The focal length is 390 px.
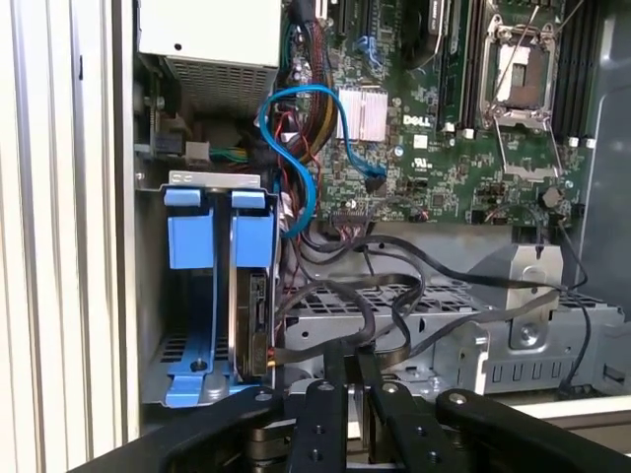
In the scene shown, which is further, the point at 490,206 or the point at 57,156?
the point at 490,206

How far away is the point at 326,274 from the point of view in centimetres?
36.5

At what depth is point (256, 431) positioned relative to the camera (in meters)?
0.095

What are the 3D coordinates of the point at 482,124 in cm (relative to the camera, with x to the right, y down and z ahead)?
(15.8, -11.1, 36.7)

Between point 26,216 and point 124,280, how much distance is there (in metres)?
0.196

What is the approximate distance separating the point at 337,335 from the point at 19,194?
27.1 cm

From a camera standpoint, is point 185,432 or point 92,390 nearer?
point 185,432

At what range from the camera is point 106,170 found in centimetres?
31.8

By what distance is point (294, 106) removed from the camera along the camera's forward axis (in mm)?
283

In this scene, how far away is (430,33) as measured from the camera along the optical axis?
0.903 feet

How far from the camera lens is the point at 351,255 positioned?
365 millimetres

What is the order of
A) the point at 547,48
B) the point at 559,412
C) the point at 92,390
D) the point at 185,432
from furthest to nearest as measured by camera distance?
the point at 547,48
the point at 92,390
the point at 559,412
the point at 185,432

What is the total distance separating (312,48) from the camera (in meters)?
0.259

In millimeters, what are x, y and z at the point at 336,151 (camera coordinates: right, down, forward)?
(19, -79, 340)

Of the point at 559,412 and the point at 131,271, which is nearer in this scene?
the point at 131,271

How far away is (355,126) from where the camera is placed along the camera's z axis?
1.101 ft

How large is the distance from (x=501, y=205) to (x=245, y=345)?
0.296 m

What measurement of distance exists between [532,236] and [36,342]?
473mm

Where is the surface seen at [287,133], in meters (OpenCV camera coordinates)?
(-0.021, -0.081, 0.292)

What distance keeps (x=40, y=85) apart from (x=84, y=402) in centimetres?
26.3

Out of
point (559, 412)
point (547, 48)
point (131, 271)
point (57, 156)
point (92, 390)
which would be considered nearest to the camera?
point (131, 271)

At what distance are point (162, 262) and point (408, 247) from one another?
0.226 meters

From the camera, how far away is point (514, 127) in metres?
0.376
